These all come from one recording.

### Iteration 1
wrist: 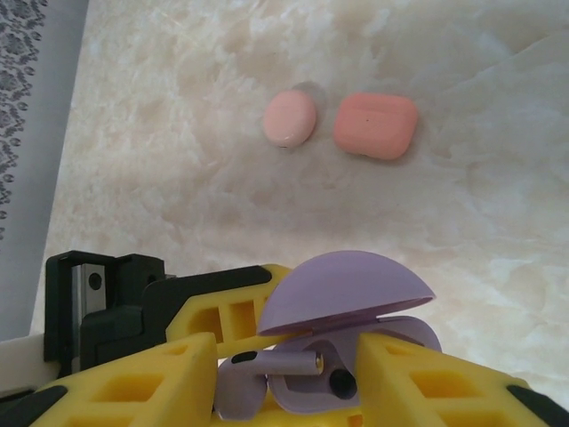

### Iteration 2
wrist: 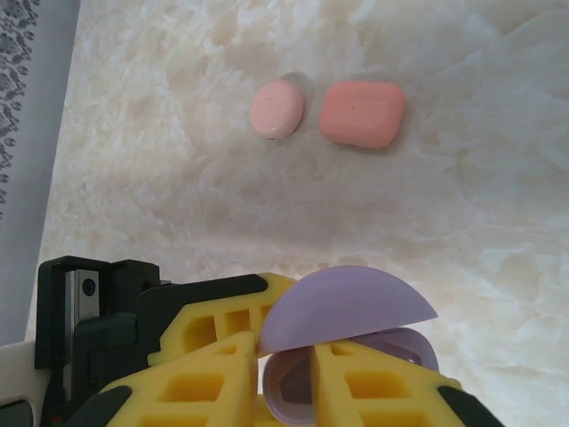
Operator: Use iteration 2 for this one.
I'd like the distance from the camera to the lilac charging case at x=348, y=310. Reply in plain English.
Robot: I'd estimate 8.5cm.
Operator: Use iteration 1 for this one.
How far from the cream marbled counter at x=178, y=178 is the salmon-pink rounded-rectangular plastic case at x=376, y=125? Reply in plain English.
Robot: 23.2cm or so.
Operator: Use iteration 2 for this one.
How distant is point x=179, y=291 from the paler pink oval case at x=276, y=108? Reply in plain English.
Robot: Around 21.3cm, point to point.
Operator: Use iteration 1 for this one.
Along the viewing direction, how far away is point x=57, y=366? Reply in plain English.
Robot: 10.8cm from the camera.
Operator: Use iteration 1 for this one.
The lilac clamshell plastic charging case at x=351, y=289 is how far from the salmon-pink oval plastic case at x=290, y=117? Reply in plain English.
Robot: ~22.9cm
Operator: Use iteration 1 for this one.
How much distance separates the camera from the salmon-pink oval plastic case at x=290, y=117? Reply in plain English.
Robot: Around 29.0cm.
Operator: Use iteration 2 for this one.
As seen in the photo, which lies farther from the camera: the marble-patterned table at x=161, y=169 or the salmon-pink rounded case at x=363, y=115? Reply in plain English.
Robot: Probably the marble-patterned table.
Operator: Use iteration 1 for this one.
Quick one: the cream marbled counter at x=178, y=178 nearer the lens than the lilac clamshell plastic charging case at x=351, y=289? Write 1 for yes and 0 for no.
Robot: 0
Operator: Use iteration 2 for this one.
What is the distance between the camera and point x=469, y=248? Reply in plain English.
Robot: Point x=469, y=248 sits about 21.0cm away.
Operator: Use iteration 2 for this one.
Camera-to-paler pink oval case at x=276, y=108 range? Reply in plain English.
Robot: 28.4cm.
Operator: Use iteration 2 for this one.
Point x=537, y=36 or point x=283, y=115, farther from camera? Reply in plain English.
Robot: That would be point x=283, y=115.
